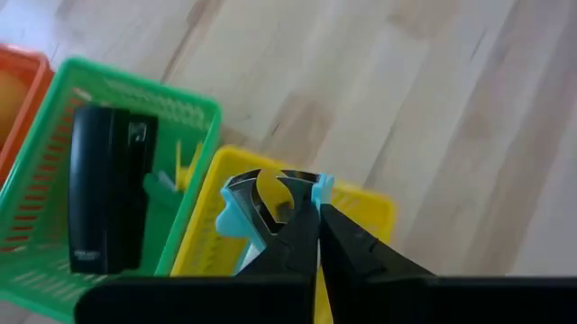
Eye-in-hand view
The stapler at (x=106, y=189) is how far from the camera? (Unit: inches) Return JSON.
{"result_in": 8.4}
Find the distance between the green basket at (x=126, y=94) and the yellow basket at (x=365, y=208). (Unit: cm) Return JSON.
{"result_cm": 19.7}
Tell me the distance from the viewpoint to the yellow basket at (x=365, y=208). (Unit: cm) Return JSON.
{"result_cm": 20.5}
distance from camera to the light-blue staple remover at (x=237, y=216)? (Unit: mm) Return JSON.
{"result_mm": 136}
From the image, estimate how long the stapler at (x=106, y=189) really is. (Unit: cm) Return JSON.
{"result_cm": 12.4}
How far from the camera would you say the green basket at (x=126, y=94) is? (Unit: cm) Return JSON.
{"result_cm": 22.0}
